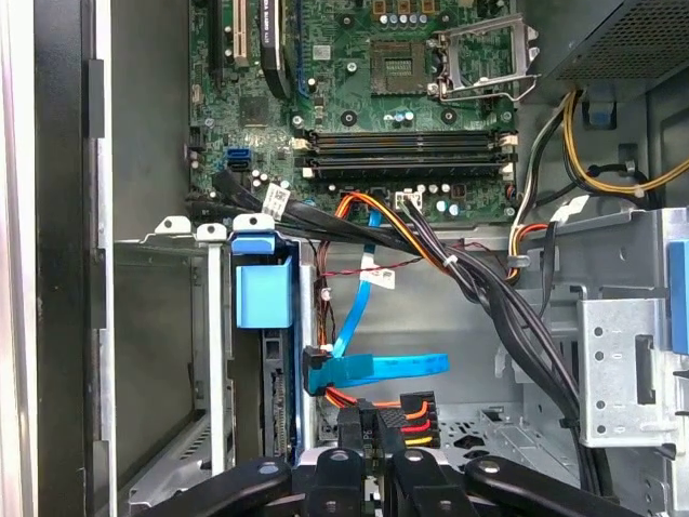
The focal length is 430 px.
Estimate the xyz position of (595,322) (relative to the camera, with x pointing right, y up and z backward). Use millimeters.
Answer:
(103, -26, -176)

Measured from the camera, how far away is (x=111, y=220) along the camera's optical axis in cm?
17.2

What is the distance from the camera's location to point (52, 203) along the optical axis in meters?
0.16

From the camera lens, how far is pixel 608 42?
0.814ft

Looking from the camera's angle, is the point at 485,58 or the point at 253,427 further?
the point at 485,58

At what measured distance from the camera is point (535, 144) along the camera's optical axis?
319 mm

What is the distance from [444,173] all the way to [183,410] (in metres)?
0.25

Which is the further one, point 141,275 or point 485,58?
point 485,58

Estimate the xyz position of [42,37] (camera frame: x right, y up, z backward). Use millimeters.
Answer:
(-117, 86, -165)

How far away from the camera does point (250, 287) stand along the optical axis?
180 millimetres

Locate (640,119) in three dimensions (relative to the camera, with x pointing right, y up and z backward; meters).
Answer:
(0.233, 0.109, -0.336)

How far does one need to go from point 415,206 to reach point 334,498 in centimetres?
22.5

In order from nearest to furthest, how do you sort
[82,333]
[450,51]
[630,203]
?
[82,333] < [630,203] < [450,51]

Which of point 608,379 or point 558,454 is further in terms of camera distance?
point 558,454

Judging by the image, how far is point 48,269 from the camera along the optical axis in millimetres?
163

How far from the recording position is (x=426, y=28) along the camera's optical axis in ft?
1.07

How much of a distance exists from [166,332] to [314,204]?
0.444 feet

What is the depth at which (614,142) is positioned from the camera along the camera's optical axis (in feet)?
1.10

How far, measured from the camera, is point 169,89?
289 mm

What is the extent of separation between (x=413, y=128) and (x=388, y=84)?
3.7 centimetres

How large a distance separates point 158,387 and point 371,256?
15.4 centimetres

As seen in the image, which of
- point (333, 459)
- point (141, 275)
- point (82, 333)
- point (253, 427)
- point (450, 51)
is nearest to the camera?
point (333, 459)

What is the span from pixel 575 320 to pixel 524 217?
91 millimetres
